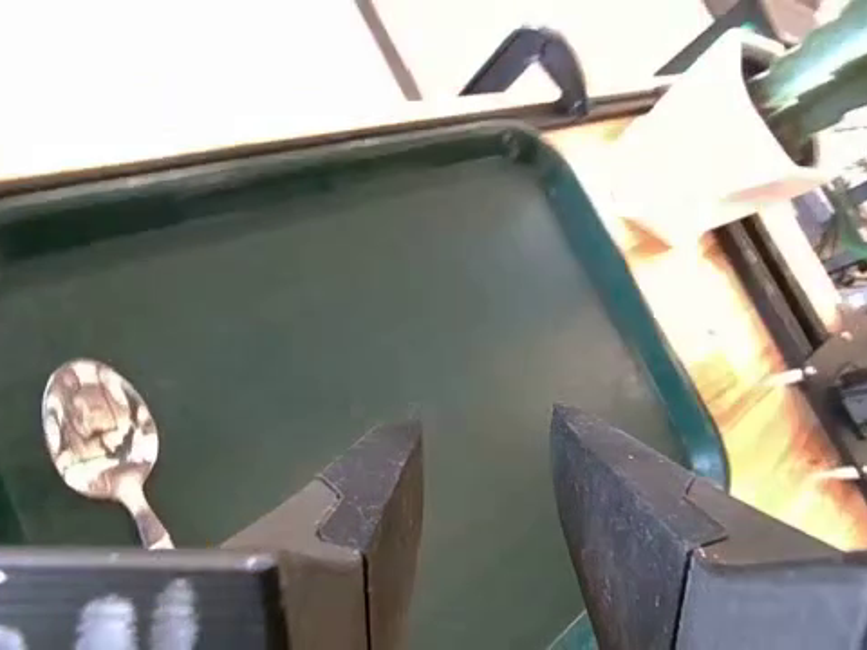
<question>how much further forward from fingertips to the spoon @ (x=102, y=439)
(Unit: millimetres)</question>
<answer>About 128 millimetres.</answer>
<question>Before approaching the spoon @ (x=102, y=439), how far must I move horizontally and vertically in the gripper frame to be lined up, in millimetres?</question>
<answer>161 millimetres to the left; 78 millimetres down.</answer>
